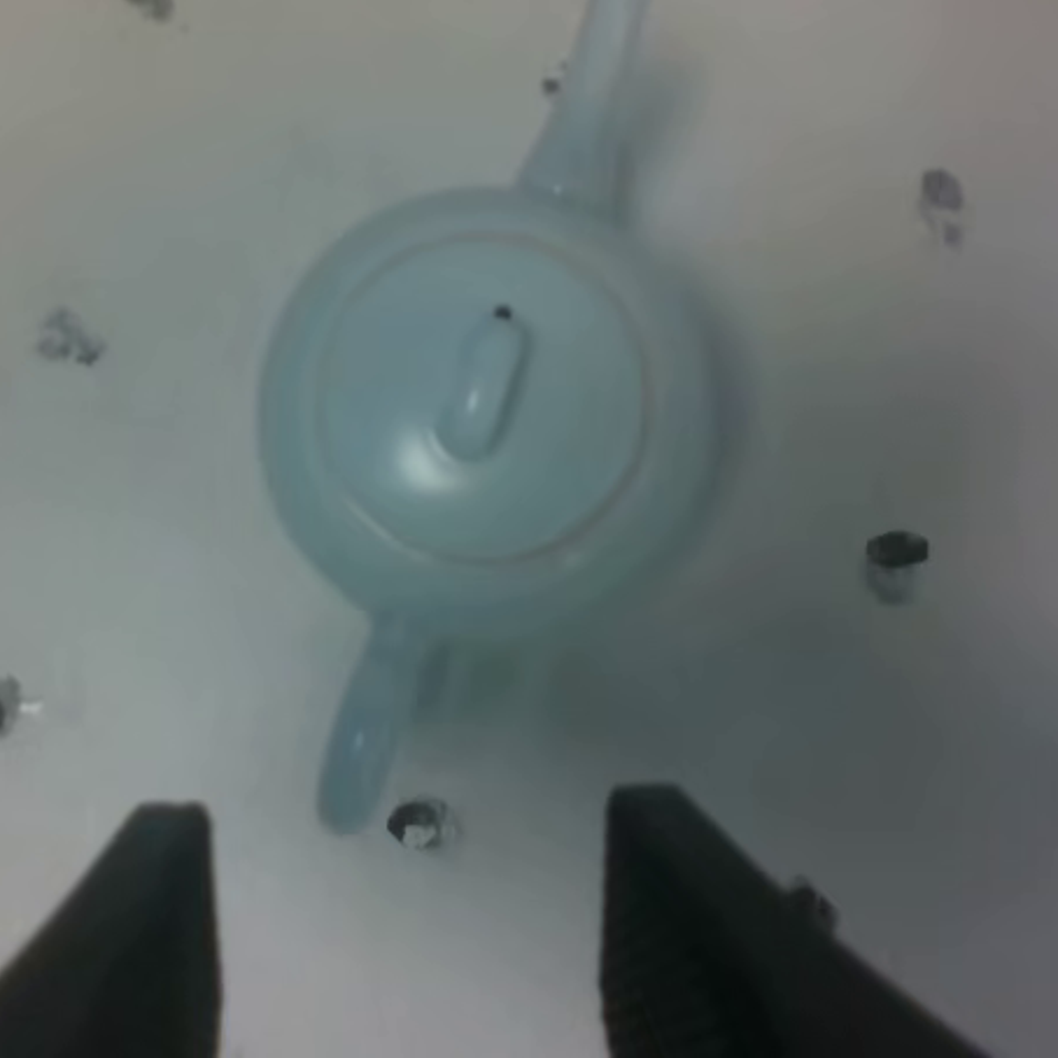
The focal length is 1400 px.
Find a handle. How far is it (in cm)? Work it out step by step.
Position in the image: (381, 695)
Edge pixels: (336, 713), (400, 736)
Size in pixels = √((400 − 336)² + (736 − 713)²) = 68 px
True size ≈ 1.3 cm
Depth = focal length × true size ÷ size in pixels = 1400 × 1.3 ÷ 68 = 26.8 cm
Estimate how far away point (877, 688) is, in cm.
25.9
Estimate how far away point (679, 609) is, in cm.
26.3
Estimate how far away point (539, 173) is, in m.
0.27
